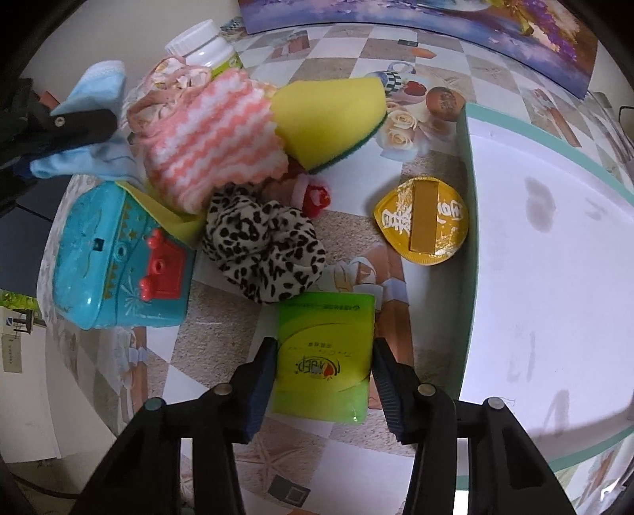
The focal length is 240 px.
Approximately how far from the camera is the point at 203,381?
13.4 cm

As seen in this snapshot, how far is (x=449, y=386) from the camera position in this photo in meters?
0.111

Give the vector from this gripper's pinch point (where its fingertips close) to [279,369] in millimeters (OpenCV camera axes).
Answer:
(-21, 7, -19)

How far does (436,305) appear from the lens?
0.403 feet

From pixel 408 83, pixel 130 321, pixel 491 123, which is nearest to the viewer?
pixel 130 321

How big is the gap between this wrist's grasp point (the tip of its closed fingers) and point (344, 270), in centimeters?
4.3

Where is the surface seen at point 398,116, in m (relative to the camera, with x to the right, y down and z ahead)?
(0.059, -0.124, 0.149)

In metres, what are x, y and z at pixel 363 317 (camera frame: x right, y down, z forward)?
(0.019, 0.017, 0.109)

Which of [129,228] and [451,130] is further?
[451,130]

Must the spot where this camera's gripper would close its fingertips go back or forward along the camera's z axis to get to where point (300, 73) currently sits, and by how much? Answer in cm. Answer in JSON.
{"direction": "forward", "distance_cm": 4.9}

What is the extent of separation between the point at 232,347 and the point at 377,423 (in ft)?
0.313

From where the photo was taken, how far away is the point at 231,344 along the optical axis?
0.137m

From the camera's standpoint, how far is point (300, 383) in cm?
10.7

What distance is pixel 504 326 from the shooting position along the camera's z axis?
0.359 ft

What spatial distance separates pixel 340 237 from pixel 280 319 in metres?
0.058

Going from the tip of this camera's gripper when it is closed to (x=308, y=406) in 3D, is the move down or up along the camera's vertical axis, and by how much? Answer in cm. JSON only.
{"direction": "down", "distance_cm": 2.4}

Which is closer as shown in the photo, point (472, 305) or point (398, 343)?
point (472, 305)

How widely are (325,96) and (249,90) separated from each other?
0.137 feet

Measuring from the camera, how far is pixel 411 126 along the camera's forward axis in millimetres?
146

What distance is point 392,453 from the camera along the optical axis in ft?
0.358

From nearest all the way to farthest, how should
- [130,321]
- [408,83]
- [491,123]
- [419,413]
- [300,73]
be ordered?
[419,413] < [130,321] < [491,123] < [408,83] < [300,73]

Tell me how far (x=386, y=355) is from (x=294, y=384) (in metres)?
0.045

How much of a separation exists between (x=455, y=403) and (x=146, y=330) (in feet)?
0.660

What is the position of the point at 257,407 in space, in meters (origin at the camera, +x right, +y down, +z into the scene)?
(-0.023, 0.047, 0.078)

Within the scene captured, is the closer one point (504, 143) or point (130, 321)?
point (130, 321)

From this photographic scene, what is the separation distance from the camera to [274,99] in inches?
4.15

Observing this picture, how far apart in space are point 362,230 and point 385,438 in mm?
121
